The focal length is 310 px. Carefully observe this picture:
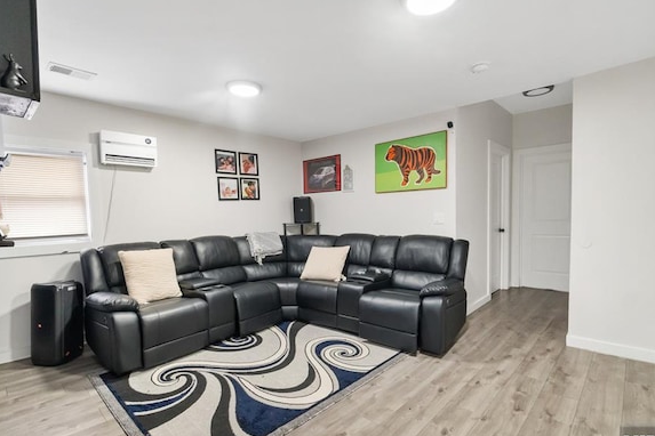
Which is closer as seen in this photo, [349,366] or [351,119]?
[349,366]

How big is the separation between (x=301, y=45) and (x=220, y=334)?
2608 mm

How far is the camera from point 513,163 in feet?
15.7

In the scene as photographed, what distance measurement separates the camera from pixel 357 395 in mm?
2175

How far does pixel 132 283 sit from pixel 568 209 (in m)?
5.41

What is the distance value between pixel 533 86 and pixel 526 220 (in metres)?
2.42

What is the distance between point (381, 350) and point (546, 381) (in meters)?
1.24

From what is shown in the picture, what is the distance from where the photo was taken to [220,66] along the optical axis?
246cm

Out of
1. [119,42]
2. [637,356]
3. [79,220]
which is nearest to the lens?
[119,42]

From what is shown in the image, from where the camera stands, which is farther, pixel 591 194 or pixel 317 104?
pixel 317 104

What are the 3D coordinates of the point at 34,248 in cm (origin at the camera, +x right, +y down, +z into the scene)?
(-265, 27, 284)

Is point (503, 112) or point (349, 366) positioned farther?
point (503, 112)

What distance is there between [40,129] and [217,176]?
69.5 inches

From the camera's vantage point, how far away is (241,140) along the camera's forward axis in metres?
4.44

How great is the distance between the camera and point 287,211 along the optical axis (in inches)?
200

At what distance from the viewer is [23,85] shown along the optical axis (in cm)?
94

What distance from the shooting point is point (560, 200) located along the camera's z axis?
4.44 metres

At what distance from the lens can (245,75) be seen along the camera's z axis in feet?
8.68

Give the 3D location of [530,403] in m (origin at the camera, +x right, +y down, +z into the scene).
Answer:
(1.31, 1.20, 2.05)

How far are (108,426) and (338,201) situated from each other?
3.55m

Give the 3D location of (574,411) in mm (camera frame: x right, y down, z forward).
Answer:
(1523, 1195, 1957)

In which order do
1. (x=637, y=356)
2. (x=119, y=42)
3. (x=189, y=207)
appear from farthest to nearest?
(x=189, y=207)
(x=637, y=356)
(x=119, y=42)

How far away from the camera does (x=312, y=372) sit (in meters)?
2.48
